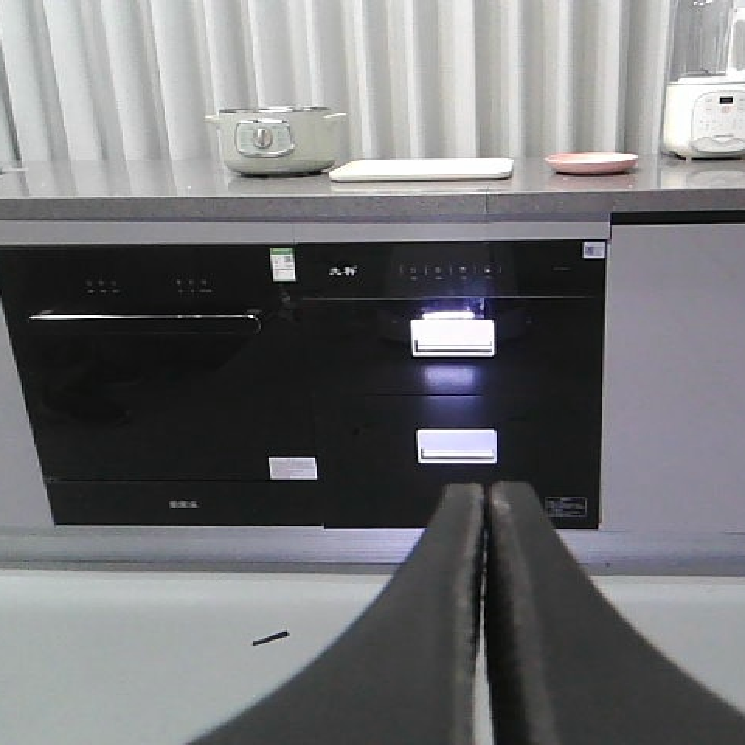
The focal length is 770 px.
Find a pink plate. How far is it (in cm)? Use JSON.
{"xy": [590, 163], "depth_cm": 155.0}
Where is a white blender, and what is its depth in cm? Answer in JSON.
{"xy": [714, 86], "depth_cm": 170.3}
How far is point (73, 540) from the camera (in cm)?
172.2
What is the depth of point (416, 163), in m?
1.75
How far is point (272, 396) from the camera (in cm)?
156.3
